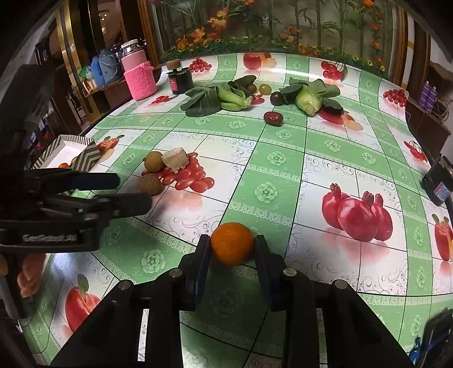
Would the large orange @ (232, 240) go between two walls 0.01 m apart?
=> no
How much distance separates the camera from the large orange @ (232, 240)? A rough figure will do.
=> 0.11 m
